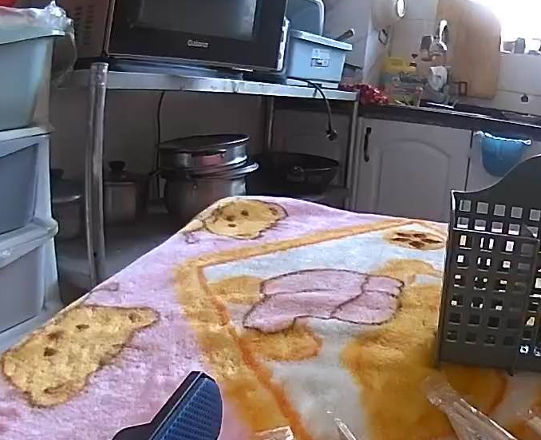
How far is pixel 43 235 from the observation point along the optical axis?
0.78 meters

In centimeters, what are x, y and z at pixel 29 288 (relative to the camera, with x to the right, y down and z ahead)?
(-42.8, 10.8, 78.0)

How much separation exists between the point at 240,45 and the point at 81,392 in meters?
0.82

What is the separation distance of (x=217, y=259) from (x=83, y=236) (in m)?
0.62

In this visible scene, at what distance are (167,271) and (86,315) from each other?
0.401ft

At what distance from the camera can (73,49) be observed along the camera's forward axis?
0.78 meters

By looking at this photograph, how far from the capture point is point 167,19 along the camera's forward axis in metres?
0.86

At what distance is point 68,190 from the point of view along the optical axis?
3.516ft

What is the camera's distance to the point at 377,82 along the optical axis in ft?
7.14

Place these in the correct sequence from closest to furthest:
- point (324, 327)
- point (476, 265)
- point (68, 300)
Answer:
1. point (476, 265)
2. point (324, 327)
3. point (68, 300)

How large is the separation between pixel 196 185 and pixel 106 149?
327 mm

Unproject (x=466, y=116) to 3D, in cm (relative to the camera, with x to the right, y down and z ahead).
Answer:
(66.0, -36.8, 157.8)

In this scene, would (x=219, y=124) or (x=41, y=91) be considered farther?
(x=219, y=124)

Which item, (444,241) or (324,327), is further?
(444,241)

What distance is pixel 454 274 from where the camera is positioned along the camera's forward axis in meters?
0.32

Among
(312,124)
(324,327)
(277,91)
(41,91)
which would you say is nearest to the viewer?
(324,327)

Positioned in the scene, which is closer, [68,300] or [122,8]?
[122,8]

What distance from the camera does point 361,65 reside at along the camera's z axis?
6.622 ft

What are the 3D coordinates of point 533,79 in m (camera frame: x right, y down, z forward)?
(1.139, -0.656, 1.917)

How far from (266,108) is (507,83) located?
1084 mm

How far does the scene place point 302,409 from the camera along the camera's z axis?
0.29 m

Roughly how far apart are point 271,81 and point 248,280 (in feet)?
2.91

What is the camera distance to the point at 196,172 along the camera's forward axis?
3.726ft
